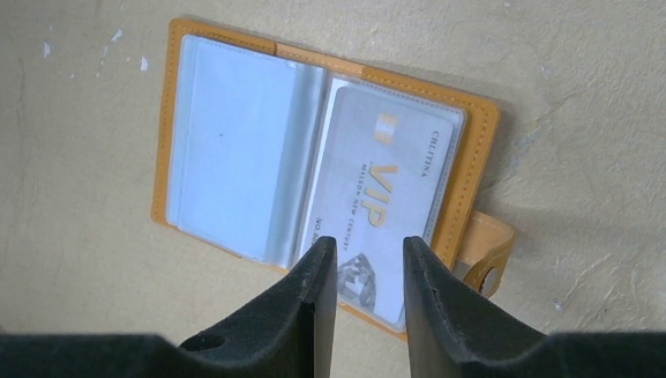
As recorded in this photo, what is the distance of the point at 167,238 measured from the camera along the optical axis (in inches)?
10.90

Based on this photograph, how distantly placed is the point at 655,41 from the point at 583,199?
0.192 feet

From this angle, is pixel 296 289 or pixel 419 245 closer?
pixel 296 289

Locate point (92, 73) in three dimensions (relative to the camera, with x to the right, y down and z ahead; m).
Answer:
(-0.127, -0.061, 0.277)

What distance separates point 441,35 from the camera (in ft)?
0.622

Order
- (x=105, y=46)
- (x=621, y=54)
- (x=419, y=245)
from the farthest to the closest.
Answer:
1. (x=105, y=46)
2. (x=621, y=54)
3. (x=419, y=245)

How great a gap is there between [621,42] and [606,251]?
7.5cm

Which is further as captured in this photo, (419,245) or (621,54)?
(621,54)

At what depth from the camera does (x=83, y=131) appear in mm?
289

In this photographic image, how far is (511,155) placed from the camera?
0.186 m

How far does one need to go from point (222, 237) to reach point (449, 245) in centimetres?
11.0

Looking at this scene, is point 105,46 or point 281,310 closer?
point 281,310

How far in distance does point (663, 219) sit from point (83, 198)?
0.958 feet

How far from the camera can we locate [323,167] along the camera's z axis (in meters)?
0.215

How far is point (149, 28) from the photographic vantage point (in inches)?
9.96

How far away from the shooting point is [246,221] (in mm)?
236

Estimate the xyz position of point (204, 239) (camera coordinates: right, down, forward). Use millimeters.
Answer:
(-62, 25, 252)

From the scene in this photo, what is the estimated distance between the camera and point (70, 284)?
0.323 metres

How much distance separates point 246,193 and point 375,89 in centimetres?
7.8

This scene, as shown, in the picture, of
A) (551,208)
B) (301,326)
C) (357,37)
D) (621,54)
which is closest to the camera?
(301,326)

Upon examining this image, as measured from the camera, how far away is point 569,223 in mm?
181

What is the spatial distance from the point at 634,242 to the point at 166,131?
21.2cm

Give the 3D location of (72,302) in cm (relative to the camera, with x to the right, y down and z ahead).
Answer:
(-16.3, 7.1, 32.7)
